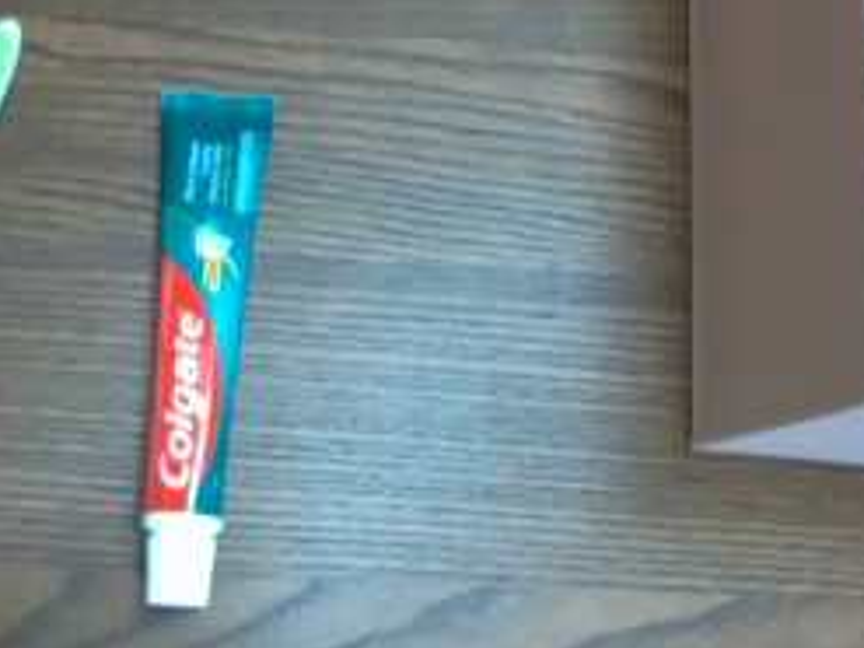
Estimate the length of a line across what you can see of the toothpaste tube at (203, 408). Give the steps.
Actual span ~ 14.4 cm
Endpoints: (193, 608), (219, 94)
Span in pixels = sqrt((219 - 193)**2 + (608 - 94)**2) = 515 px
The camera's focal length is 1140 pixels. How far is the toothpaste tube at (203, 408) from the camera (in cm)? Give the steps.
Distance = focal length * actual span / span in pixels = 1140 * 14.4 / 515 = 31.9 cm
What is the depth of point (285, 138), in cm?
34.5
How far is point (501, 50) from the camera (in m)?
0.362
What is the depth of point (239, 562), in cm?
30.6
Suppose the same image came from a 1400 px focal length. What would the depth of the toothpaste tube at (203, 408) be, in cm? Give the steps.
Distance = focal length * actual span / span in pixels = 1400 * 14.4 / 515 = 39.1 cm
